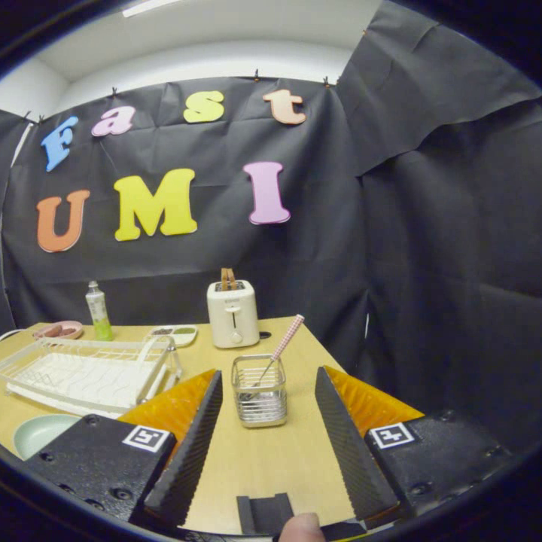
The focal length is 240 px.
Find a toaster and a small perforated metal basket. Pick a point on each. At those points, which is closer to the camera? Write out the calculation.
Toaster: pixel (230, 303), depth ≈ 59.9 cm
Small perforated metal basket: pixel (257, 400), depth ≈ 28.6 cm
Compare the depths: 28.6 < 59.9
Answer: small perforated metal basket
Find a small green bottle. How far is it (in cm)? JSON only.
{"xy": [93, 298], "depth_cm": 60.1}
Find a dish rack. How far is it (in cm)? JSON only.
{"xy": [86, 377], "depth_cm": 35.8}
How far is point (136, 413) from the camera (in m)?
0.08
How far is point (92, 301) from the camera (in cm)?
59.8
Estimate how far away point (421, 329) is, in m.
0.68
